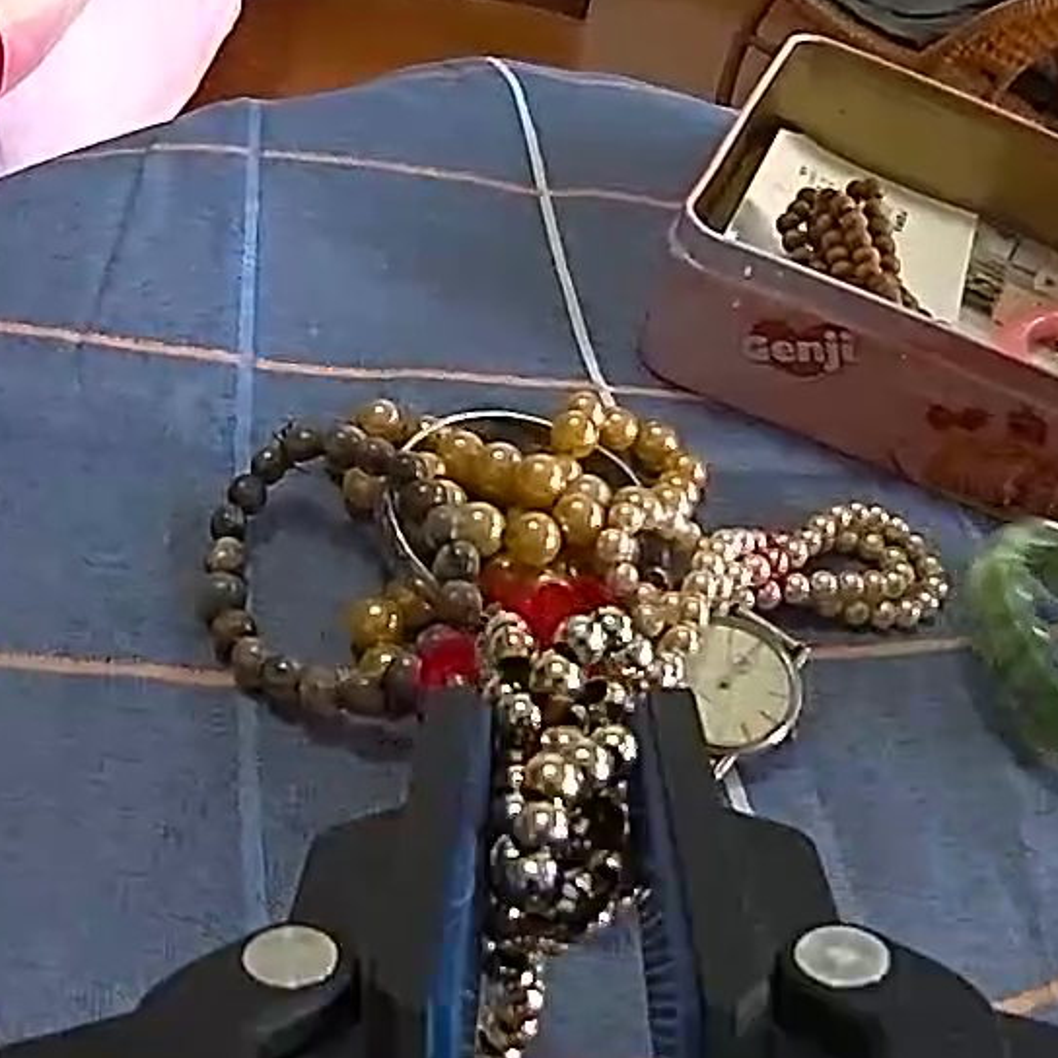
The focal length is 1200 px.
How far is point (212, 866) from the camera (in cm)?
18.6
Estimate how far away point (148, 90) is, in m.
1.097
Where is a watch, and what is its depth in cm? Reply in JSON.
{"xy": [747, 677], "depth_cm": 23.4}
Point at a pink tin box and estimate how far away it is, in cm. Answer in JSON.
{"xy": [790, 345], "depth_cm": 30.1}
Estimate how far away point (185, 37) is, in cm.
120.6
